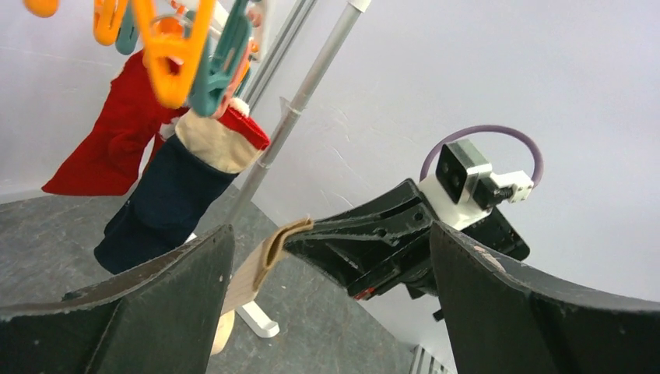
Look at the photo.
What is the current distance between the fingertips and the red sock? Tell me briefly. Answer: Something like 38.2 cm.
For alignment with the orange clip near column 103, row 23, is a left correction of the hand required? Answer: Yes
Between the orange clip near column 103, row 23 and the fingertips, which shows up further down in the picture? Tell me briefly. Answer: The fingertips are further down in the picture.
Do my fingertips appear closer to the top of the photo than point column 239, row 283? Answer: Yes.
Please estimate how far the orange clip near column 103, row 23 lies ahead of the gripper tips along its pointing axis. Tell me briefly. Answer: 19.1 cm from the fingertips.
